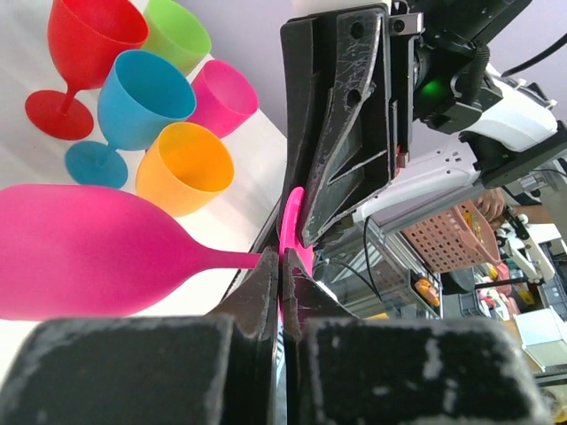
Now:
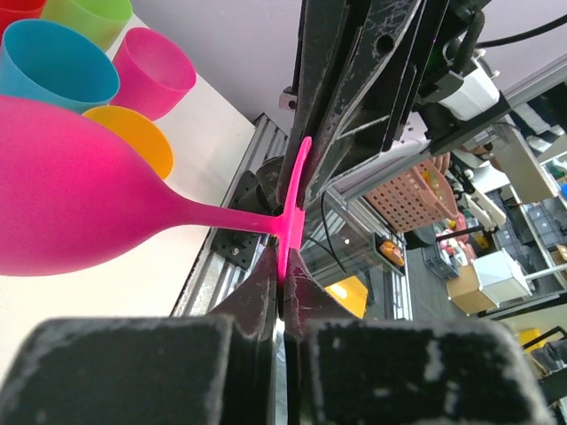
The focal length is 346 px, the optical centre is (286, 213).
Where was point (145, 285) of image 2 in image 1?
[191, 287]
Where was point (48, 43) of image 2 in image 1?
[144, 69]
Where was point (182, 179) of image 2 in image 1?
[233, 196]
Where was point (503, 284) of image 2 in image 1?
[550, 346]
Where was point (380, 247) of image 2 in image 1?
[415, 284]
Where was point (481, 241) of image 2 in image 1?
[526, 296]
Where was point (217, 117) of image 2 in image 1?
[268, 143]
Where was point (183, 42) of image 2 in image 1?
[245, 75]
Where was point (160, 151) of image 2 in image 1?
[223, 165]
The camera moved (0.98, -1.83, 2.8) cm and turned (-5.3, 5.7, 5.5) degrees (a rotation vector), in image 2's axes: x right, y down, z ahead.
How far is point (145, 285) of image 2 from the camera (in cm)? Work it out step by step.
Match in image 1: (191, 287)
Lens distortion: small
Without the rotation = (191, 287) rotated by (5.3, -5.7, -5.5) degrees = (161, 266)
Parallax in y = 266 − 285 = -19 px
Pixels from centre = 266 − 213 = 53 px
Depth = (focal length × move down − pixels from centre × move ahead) / parallax = (346 × (-1.83) − 53 × 2.8) / (-19) = (-633.18 − 148.4) / (-19) = -781.58 / (-19) = 41.1 cm
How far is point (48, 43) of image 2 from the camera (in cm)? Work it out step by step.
Match in image 1: (144, 69)
Lens distortion: small
Without the rotation = (144, 69) rotated by (5.3, -5.7, -5.5) degrees = (78, 39)
Parallax in x = 78 − 48 = 30 px
Pixels from centre = 78 − 286 = -208 px
Depth = (focal length × move right − pixels from centre × move ahead) / parallax = (346 × 0.98 − (-208) × 2.8) / 30 = (339.08 − (-582.4)) / 30 = 921.48 / 30 = 30.7 cm
